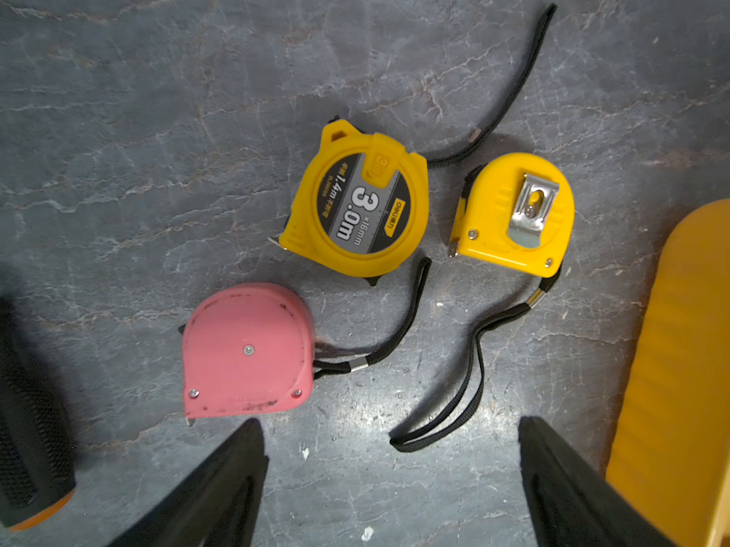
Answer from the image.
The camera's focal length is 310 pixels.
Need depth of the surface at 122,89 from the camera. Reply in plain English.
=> I'd estimate 0.154 m.
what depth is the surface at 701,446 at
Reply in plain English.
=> It's 0.134 m away.
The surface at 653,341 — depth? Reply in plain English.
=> The surface at 653,341 sits about 0.168 m away.
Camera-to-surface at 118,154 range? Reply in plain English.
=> It's roughly 0.157 m from the lens.
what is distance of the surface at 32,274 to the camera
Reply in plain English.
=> Roughly 0.161 m from the viewpoint.
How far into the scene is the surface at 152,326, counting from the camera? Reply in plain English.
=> The depth is 0.166 m.
